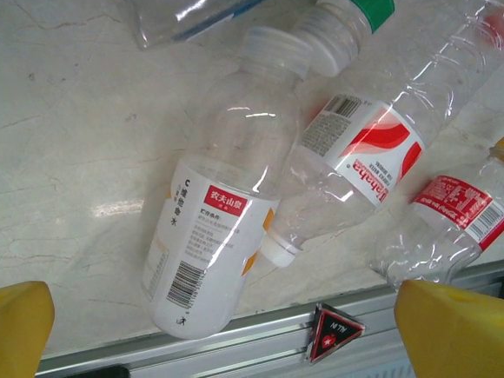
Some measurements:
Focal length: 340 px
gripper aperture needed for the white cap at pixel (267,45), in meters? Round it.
0.02
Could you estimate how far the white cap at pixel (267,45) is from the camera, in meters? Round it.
0.18
